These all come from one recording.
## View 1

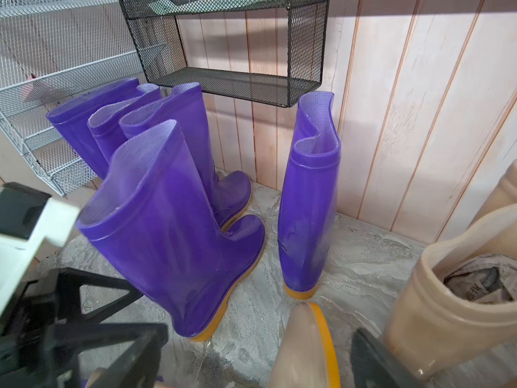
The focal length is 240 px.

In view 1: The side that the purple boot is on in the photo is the left.
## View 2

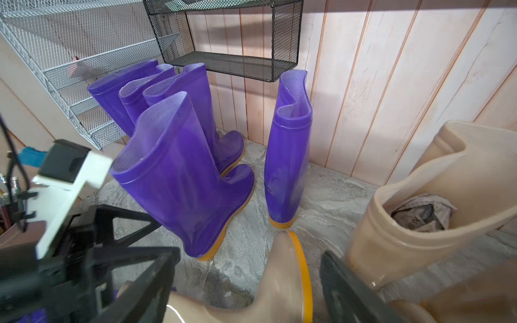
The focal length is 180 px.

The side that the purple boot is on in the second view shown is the left.
